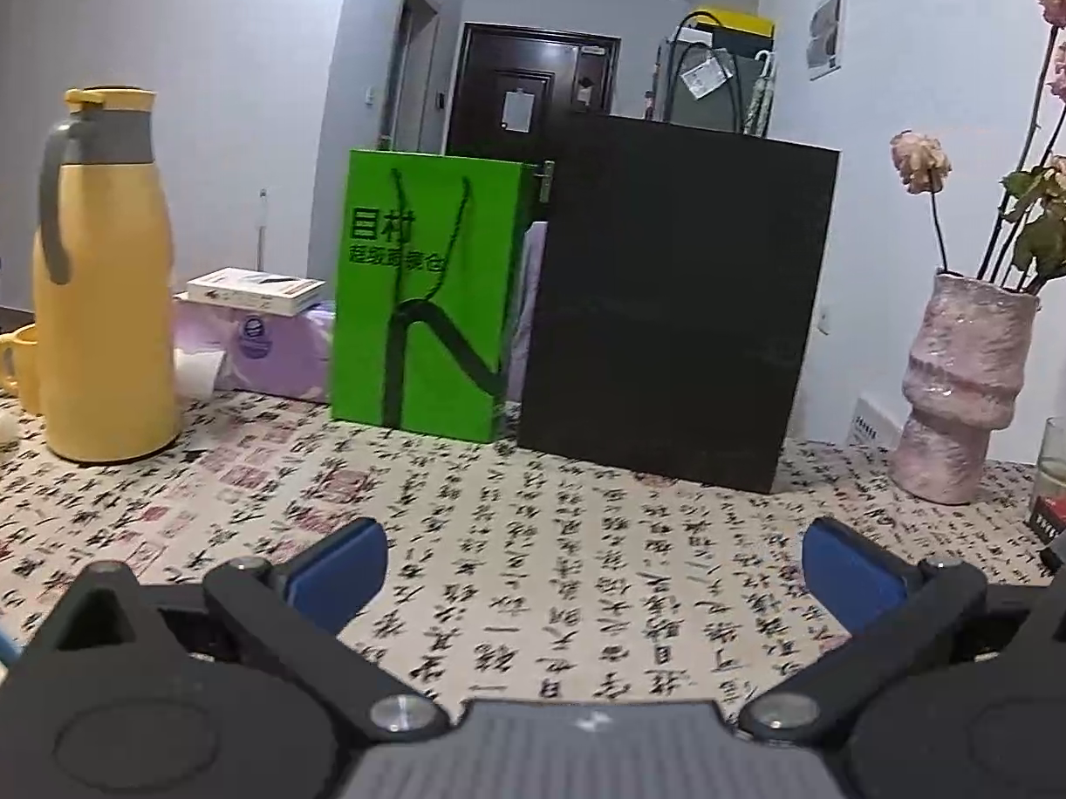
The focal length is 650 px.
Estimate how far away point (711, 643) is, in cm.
39.2
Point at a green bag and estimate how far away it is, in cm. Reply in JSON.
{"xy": [422, 298], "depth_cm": 62.2}
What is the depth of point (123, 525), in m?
0.382
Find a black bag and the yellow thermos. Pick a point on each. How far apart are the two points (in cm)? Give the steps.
Black bag: pixel (671, 307), depth ≈ 60.3 cm
Yellow thermos: pixel (99, 281), depth ≈ 41.5 cm
Gap across the image ≈ 47.4 cm
Depth gap = 60.3 − 41.5 = 18.8 cm
Distance = √(gap across the image² + depth gap²) = √(47.4² + 18.8²) = 51.0 cm
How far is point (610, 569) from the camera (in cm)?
46.5
